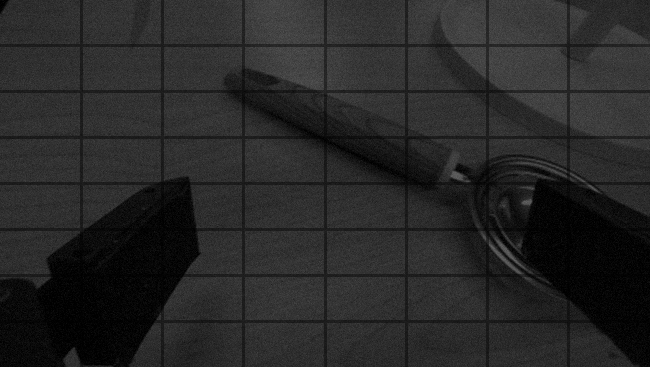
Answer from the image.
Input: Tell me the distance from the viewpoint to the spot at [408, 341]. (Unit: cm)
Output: 11.3 cm
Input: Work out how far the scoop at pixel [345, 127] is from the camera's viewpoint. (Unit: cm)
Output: 15.2 cm
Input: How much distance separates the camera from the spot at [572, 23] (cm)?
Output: 28.7 cm
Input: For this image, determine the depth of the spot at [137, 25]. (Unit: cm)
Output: 20.6 cm
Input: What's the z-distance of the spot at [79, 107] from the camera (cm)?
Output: 15.6 cm
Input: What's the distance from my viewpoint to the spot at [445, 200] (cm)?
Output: 15.5 cm
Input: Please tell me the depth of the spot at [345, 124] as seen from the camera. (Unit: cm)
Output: 15.2 cm
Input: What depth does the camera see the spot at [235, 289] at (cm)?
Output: 11.5 cm
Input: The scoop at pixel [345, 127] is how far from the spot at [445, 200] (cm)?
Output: 5.7 cm
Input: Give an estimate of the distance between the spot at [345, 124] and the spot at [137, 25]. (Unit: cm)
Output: 15.5 cm
